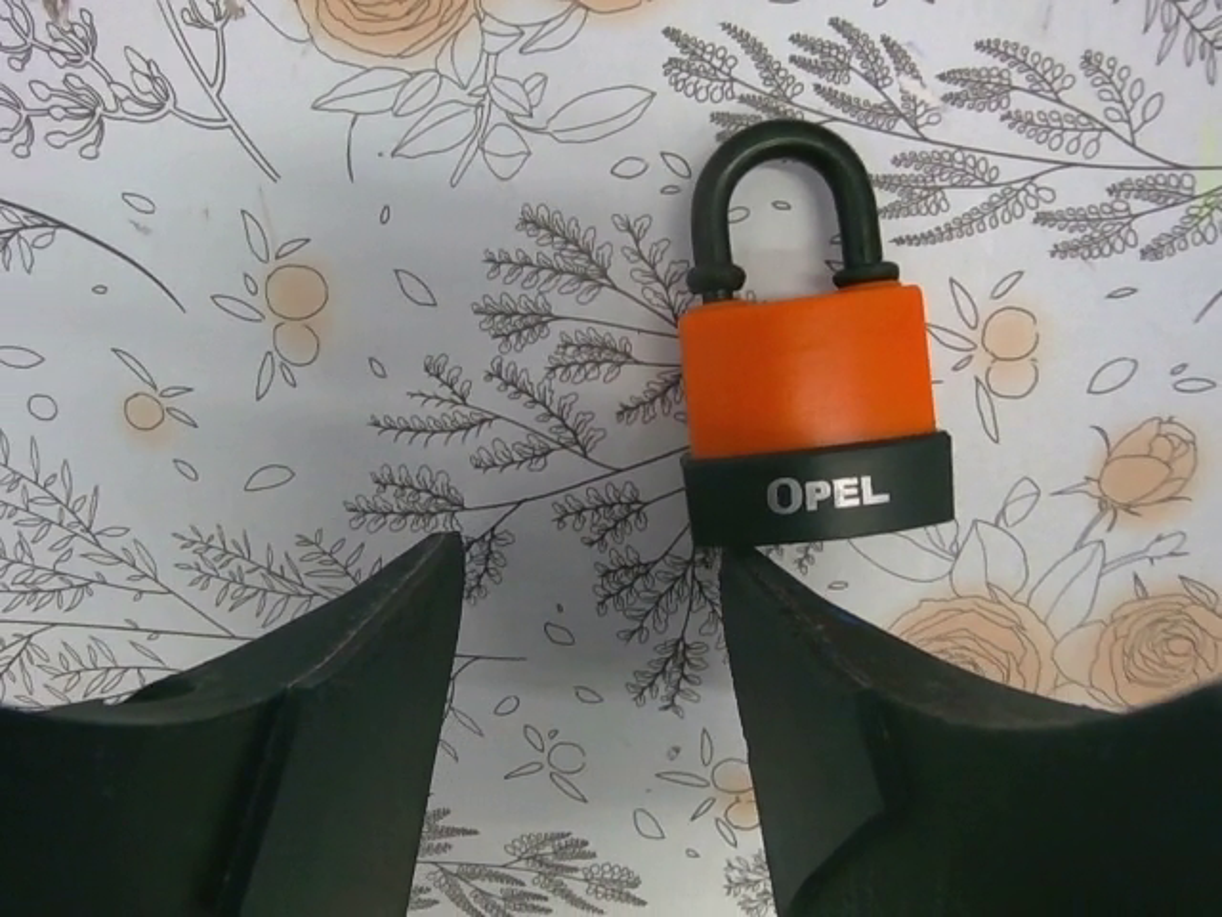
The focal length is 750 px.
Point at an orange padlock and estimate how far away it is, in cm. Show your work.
Location: (816, 438)
Opposite edges: (793, 121), (823, 538)
Span in pixels = sqrt((823 - 793)**2 + (538 - 121)**2) = 418 px
Physical span ~ 7.2 cm
Depth = focal length * physical span / span in pixels = 750 * 7.2 / 418 = 12.9 cm
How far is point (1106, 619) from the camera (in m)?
0.151
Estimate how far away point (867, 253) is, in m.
0.129
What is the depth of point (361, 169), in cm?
14.3
